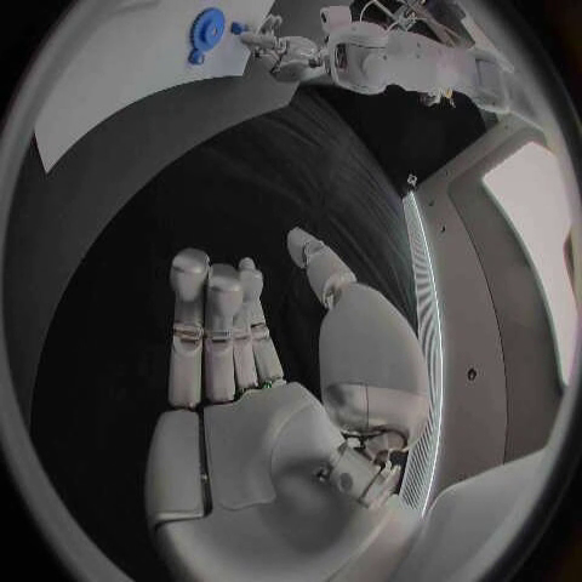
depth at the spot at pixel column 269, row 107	46.0 cm
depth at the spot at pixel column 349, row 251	95.1 cm
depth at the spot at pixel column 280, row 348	54.8 cm
